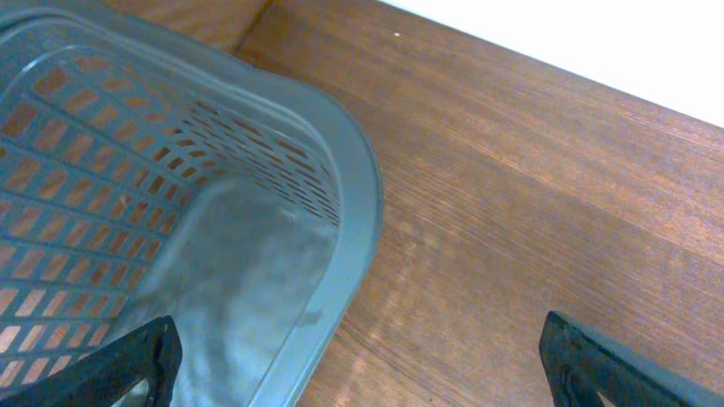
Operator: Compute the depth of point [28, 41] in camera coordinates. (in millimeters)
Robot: 232 mm
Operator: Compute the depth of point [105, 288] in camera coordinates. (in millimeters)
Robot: 414 mm
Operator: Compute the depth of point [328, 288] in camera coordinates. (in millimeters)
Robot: 154 mm
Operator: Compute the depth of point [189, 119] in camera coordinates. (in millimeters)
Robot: 317 mm
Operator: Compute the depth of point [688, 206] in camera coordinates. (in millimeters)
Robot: 400 mm
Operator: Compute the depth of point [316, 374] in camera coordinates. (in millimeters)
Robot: 416 mm
